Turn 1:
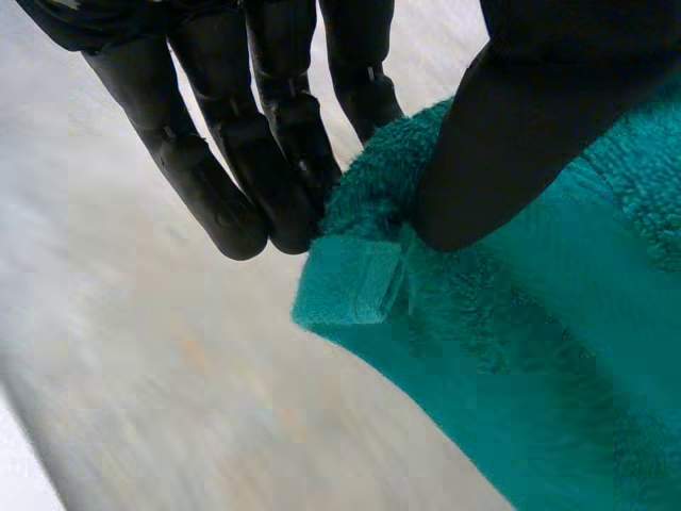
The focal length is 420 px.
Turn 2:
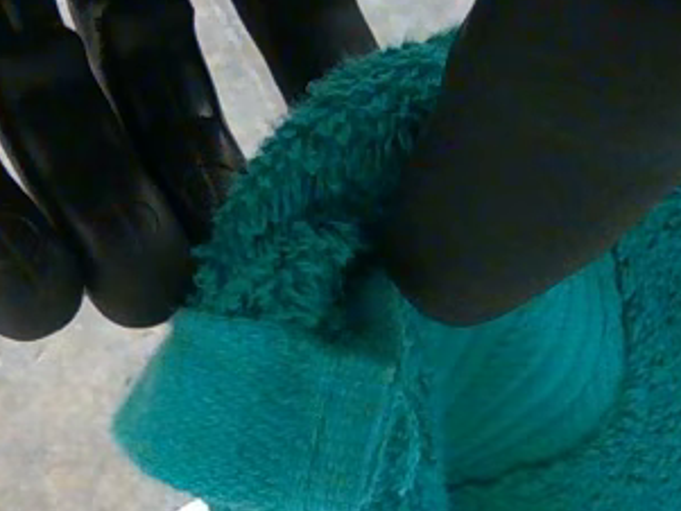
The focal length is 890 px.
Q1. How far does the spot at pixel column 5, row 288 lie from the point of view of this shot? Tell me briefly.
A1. The spot at pixel column 5, row 288 sits about 11.6 cm away.

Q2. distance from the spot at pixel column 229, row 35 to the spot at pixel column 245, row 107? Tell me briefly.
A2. Approximately 5.1 cm.

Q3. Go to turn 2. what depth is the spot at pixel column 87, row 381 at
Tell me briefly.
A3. 60.6 cm from the camera.

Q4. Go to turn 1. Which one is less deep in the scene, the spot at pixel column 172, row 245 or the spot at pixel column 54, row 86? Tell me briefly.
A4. The closer one is the spot at pixel column 172, row 245.

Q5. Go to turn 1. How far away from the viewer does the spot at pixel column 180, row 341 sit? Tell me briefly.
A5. Its depth is about 55.6 cm.

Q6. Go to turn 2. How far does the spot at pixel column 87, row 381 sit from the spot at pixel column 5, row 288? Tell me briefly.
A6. About 51.5 cm.

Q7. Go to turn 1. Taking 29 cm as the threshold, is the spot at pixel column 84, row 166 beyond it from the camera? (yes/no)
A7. yes

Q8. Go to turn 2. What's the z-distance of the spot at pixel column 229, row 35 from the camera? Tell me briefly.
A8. I'd say 63.8 cm.

